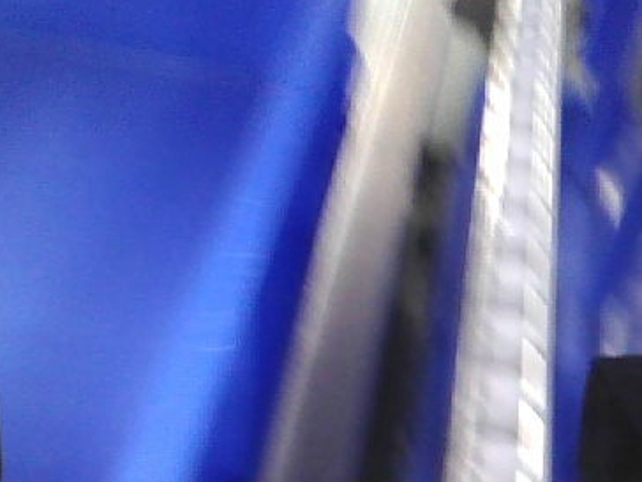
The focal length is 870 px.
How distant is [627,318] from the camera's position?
421mm

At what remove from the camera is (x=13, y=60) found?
21.28 inches

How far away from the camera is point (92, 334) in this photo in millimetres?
420

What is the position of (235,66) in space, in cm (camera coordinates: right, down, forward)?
(-5.4, -11.0, 53.9)

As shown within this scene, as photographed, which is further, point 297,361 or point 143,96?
point 143,96

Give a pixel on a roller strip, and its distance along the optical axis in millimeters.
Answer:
(507, 315), 458 millimeters

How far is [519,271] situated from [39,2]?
1.101 feet

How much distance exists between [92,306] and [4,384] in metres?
0.06

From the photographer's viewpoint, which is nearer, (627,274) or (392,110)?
(627,274)

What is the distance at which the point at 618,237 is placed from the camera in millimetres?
447

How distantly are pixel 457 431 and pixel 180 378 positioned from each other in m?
0.22

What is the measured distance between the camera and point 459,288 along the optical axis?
47.3 centimetres

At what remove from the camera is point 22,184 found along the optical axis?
48.0 centimetres

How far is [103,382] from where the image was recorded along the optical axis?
1.322 ft

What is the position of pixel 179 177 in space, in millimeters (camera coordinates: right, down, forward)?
(-81, -36, 492)

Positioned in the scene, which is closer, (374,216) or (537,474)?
(537,474)

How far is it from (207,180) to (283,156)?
8.55 inches

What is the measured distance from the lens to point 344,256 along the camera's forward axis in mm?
468
